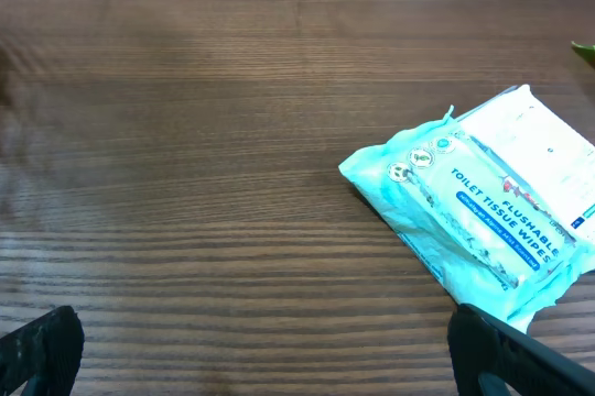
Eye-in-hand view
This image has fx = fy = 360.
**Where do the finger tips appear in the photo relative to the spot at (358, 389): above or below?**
above

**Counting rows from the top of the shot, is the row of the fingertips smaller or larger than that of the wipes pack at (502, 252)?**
larger

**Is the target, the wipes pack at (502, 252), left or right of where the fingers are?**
right

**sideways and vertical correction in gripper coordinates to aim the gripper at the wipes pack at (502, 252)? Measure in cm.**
right by 11.7 centimetres, down by 2.8 centimetres

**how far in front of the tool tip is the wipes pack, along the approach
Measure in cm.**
7.5 centimetres

